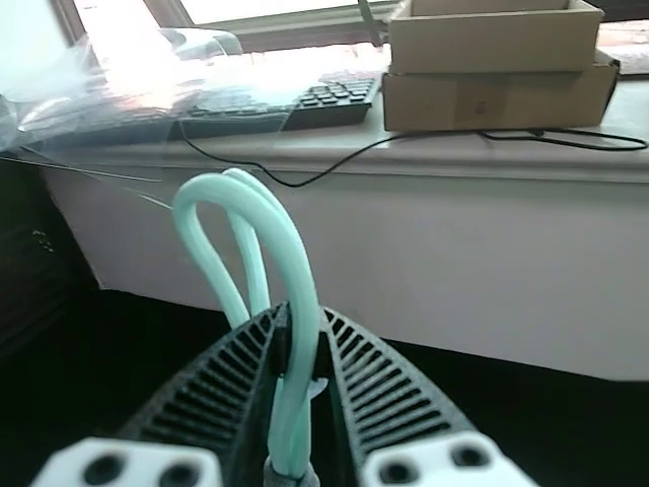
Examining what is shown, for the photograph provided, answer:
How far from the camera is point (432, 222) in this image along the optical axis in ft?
1.431

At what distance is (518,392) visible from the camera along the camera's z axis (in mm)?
501

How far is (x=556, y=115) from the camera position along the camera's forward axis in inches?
14.59

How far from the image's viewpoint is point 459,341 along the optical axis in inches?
20.29

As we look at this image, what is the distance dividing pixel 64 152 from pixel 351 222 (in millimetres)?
311

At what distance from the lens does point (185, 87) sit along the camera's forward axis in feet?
1.740

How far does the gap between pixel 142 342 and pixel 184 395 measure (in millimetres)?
625

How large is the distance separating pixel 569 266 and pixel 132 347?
56.5 centimetres

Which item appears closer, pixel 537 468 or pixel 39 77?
pixel 537 468

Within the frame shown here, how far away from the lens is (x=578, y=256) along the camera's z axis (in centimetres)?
40.9

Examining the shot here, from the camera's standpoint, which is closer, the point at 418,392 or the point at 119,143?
the point at 418,392

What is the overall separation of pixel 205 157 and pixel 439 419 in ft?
1.380

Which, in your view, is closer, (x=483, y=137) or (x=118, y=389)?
(x=483, y=137)

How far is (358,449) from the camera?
0.266 feet

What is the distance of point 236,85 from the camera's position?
0.522 meters

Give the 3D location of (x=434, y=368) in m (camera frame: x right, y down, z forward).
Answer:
(0.133, 0.156, 0.546)

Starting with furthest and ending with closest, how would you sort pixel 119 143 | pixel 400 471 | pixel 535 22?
pixel 119 143, pixel 535 22, pixel 400 471

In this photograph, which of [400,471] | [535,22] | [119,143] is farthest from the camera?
[119,143]

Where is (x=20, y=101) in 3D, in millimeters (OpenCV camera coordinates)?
(-352, -158, 538)

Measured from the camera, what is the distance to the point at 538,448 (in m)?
0.448

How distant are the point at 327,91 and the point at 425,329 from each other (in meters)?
0.283

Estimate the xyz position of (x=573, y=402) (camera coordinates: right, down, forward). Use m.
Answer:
(0.262, 0.172, 0.481)

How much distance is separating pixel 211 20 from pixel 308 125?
0.490 meters
